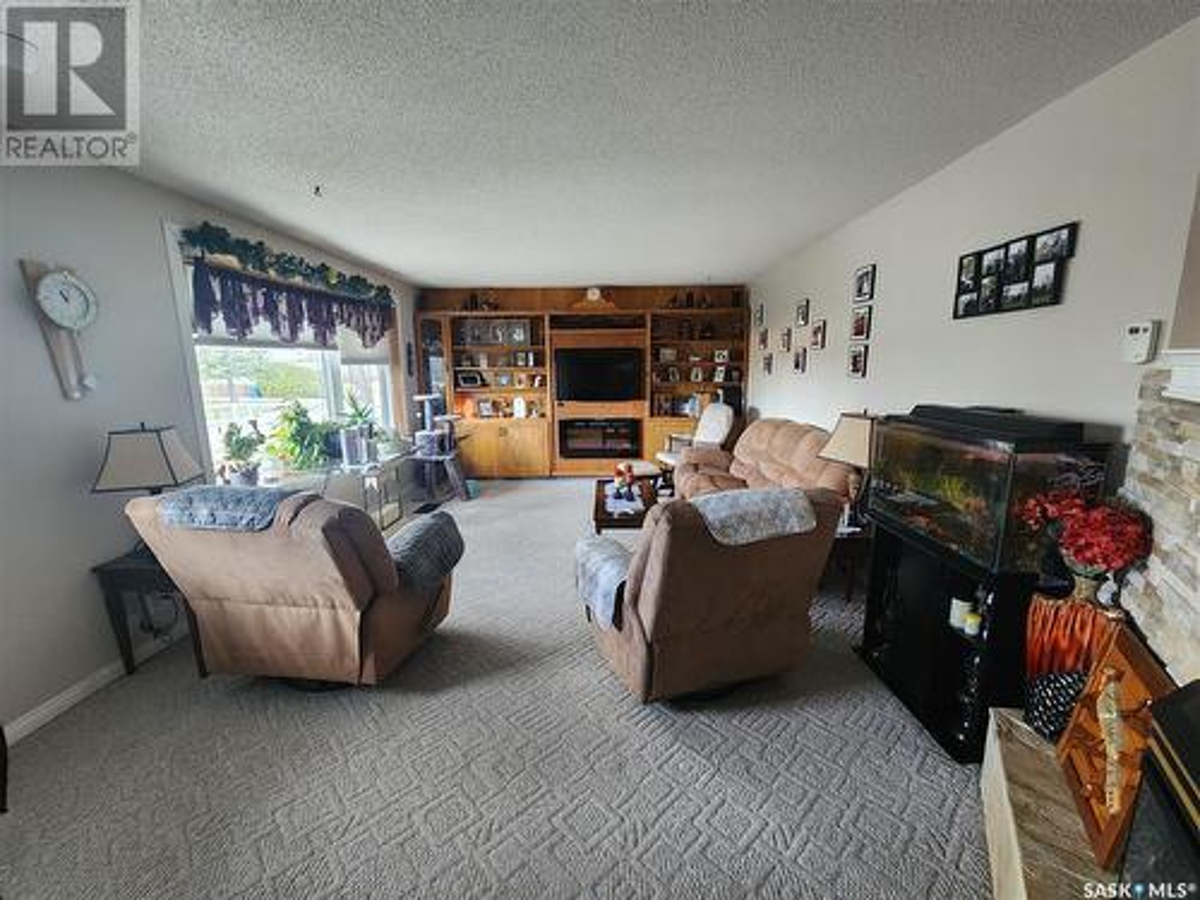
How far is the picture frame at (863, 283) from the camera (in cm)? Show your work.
Endpoints: (866, 264), (863, 302)
Physical span: about 24.9 cm
Span in the image = sqrt((866 - 863)^2 + (302 - 264)^2) = 38 px
Focal length: about 480 px
Depth = focal length * physical span / span in the image = 480 * 24.9 / 38 = 314.5 cm
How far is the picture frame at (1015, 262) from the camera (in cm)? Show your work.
Endpoints: (1021, 237), (1015, 283)
Physical span: about 18.7 cm
Span in the image = sqrt((1021 - 1015)^2 + (283 - 237)^2) = 46 px
Depth = focal length * physical span / span in the image = 480 * 18.7 / 46 = 195.1 cm
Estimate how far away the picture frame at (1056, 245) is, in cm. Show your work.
Endpoints: (1032, 243), (1077, 243)
Physical span: about 16.4 cm
Span in the image = 1077 - 1032 = 45 px
Depth = focal length * physical span / span in the image = 480 * 16.4 / 45 = 174.9 cm
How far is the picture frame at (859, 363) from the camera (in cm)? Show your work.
Endpoints: (859, 343), (856, 378)
Physical span: about 23.2 cm
Span in the image = sqrt((859 - 856)^2 + (378 - 343)^2) = 35 px
Depth = focal length * physical span / span in the image = 480 * 23.2 / 35 = 318.2 cm
